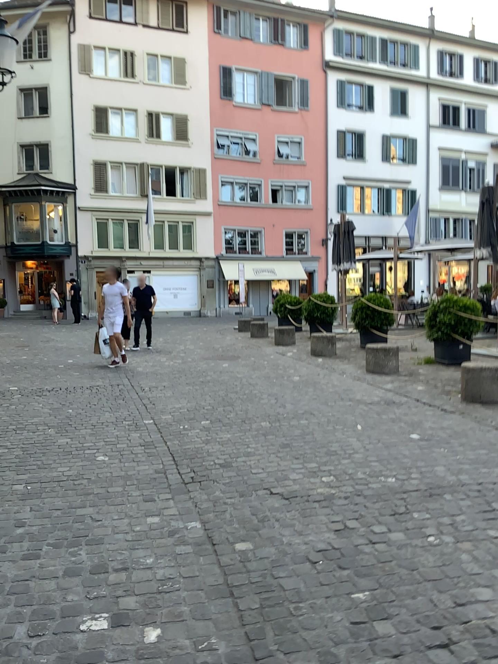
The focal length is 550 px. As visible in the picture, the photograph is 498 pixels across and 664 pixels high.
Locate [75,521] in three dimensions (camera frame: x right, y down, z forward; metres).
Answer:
(-0.98, 1.12, 3.14)

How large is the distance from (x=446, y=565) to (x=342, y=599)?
579mm

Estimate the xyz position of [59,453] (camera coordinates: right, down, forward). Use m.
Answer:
(-1.51, 1.04, 4.42)

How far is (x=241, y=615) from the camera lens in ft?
7.49

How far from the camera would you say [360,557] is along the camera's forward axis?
2688 millimetres

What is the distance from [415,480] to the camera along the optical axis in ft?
12.2

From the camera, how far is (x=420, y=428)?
195 inches

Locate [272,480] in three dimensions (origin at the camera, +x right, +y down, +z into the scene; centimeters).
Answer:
(17, 107, 381)

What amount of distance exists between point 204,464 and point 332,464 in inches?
37.5

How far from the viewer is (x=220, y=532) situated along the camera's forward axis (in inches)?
119

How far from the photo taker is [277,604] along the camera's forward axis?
2342mm

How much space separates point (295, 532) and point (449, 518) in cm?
88

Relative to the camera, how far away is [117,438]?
4.88 m

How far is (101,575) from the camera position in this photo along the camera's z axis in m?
2.56

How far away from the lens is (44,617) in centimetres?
224
